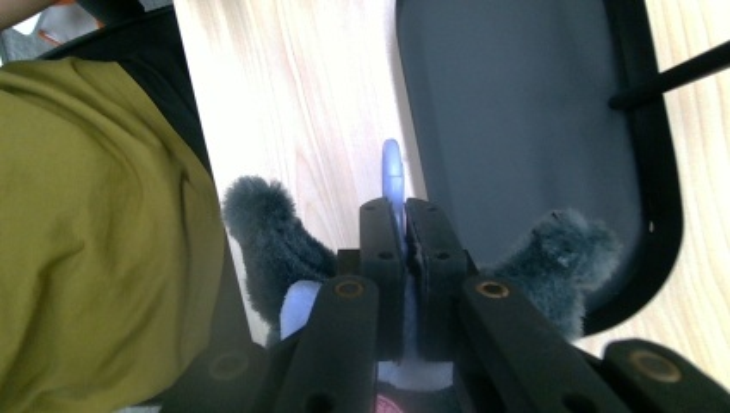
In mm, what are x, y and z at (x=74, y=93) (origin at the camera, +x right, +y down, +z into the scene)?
(-273, -106, 350)

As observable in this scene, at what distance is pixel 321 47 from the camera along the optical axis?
28.2cm

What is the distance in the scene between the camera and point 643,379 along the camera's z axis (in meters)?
0.05

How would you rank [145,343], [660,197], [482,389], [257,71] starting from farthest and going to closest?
[145,343], [257,71], [660,197], [482,389]

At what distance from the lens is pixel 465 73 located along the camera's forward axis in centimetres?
27.2

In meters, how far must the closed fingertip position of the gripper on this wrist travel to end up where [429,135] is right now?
0.18

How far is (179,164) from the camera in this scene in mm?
358

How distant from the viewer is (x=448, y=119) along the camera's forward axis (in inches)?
10.80

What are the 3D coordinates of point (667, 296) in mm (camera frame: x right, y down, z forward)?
(217, 65, 266)

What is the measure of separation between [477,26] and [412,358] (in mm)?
257

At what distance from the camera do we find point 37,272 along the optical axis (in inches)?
11.61

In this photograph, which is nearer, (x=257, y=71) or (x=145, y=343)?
(x=257, y=71)

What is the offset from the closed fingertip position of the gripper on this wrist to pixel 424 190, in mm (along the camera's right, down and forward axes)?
(36, -18, 167)

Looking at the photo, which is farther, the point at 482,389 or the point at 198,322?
the point at 198,322

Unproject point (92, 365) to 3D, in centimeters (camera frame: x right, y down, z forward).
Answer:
(-24.3, 14.3, 33.1)

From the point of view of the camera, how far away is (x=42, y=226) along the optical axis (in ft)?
0.99

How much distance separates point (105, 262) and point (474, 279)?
1.145 ft

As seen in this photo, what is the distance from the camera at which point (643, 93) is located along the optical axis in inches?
9.05

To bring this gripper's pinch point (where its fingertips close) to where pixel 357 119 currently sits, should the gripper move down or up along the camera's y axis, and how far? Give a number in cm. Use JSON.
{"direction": "up", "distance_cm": 7.2}

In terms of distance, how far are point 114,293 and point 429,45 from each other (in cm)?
33.4

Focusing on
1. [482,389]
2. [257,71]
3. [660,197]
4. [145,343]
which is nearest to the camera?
[482,389]

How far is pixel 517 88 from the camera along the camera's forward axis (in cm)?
26.8

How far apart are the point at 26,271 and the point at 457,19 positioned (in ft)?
1.25

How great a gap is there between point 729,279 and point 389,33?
0.30 meters

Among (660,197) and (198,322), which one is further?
(198,322)

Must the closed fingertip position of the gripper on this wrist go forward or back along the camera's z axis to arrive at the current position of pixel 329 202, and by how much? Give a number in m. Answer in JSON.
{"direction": "forward", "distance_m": 0.176}

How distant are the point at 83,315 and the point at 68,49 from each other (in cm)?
34.3
